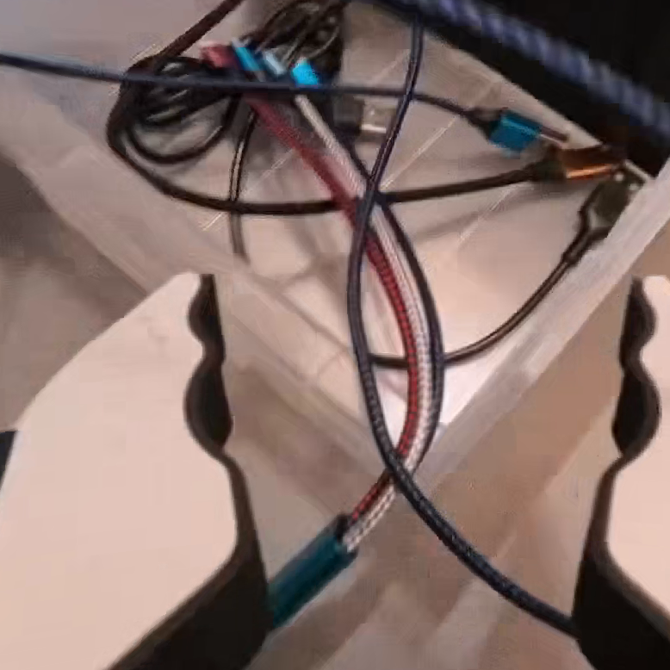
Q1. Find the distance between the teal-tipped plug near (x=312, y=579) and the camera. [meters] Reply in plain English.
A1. Estimated at 0.160 metres.

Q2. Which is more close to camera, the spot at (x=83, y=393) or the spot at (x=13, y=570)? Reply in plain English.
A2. It's the spot at (x=13, y=570).

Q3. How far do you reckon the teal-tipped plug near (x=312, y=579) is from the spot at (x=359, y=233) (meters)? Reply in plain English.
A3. Somewhere around 0.103 metres.

